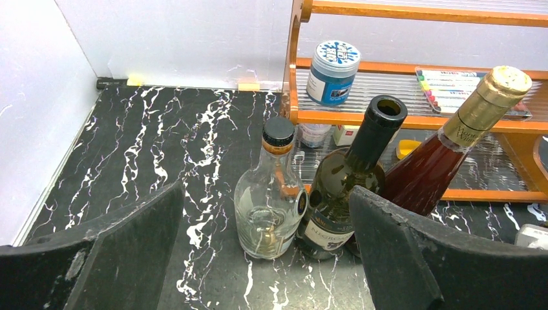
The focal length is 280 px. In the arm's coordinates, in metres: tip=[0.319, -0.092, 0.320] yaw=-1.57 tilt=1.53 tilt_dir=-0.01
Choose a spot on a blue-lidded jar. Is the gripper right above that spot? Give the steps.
Blue-lidded jar: pixel (335, 59)
Where the gripper would land: (251, 302)
Offset right in the picture ≈ 0.096 m
Offset up in the picture ≈ 0.247 m
Picture right, in the arm's axes = (cos(yaw), sin(yaw)) = (cos(-1.57), sin(-1.57)) = (0.001, -1.000)
Picture up, in the arm's axes = (-sin(yaw), cos(yaw)) = (1.000, 0.001)
Move = offset right * picture right + offset up * picture up = 0.096 * (0.001, -1.000) + 0.247 * (1.000, 0.001) = (0.247, -0.096) m
New position = tip + move = (0.319, -0.092) + (0.247, -0.096) = (0.566, -0.188) m
Distance to move = sqrt(0.247^2 + (-0.096)^2) = 0.265 m
Lined up (within 0.02 m)? 0.265 >= 0.02, so no
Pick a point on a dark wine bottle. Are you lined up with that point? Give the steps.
Dark wine bottle: pixel (419, 177)
Where the gripper would land: (251, 302)
Offset right in the picture ≈ 0.163 m
Offset up in the picture ≈ 0.079 m
Picture right, in the arm's axes = (cos(yaw), sin(yaw)) = (cos(-1.57), sin(-1.57)) = (0.001, -1.000)
Picture up, in the arm's axes = (-sin(yaw), cos(yaw)) = (1.000, 0.001)
Move = offset right * picture right + offset up * picture up = 0.163 * (0.001, -1.000) + 0.079 * (1.000, 0.001) = (0.079, -0.163) m
New position = tip + move = (0.319, -0.092) + (0.079, -0.163) = (0.398, -0.255) m
Distance to move = sqrt(0.079^2 + (-0.163)^2) = 0.181 m
Lined up (within 0.02 m)? 0.181 >= 0.02, so no
